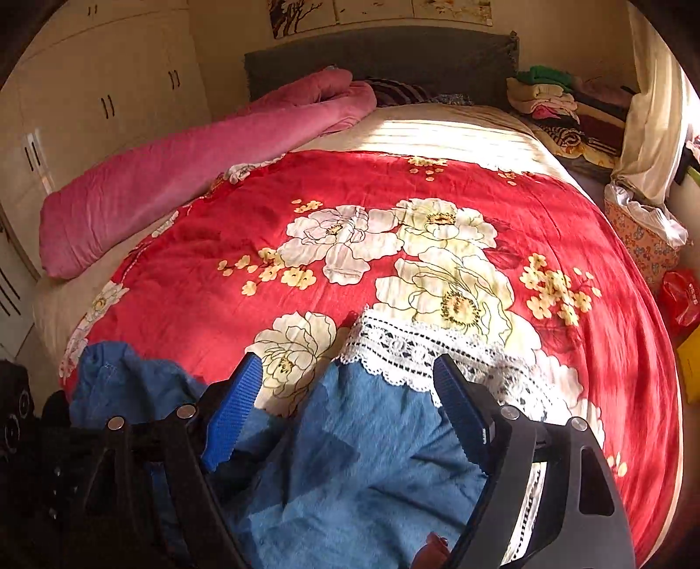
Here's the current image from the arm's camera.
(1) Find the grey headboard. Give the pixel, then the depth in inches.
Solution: (381,57), 53.0 inches
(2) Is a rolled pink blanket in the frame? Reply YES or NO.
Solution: YES.
